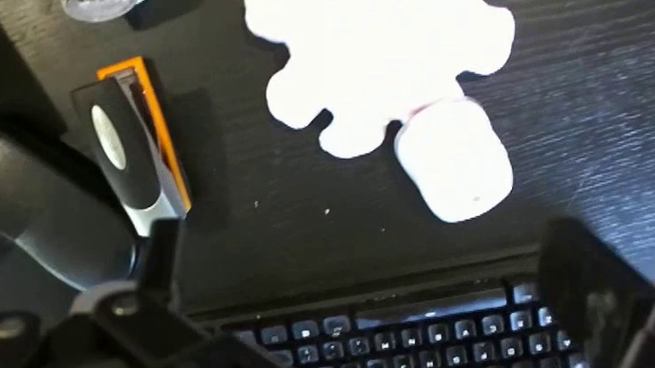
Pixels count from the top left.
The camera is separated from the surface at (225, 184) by 0.488m.
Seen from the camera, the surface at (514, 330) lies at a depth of 0.482m.
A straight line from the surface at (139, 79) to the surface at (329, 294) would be 0.214m long.
